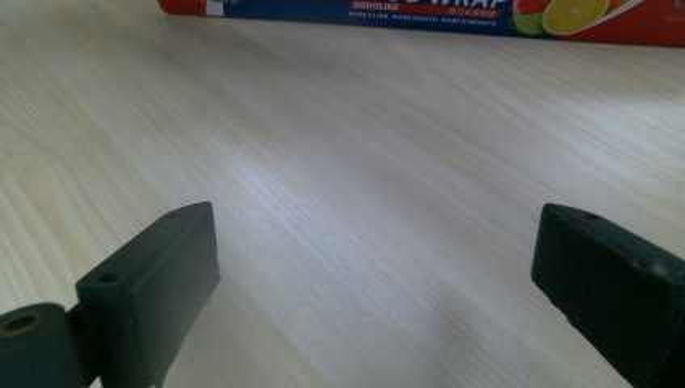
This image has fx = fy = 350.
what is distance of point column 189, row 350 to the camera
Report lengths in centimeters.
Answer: 12.1 centimeters
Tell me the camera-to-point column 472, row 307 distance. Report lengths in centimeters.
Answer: 13.0 centimeters
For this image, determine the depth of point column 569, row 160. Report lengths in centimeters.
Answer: 16.3 centimeters
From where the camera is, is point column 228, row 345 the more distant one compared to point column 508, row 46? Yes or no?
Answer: no
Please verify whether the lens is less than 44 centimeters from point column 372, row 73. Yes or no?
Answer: yes
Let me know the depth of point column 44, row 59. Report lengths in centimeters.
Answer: 18.7 centimeters
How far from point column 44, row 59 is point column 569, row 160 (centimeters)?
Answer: 27.3 centimeters
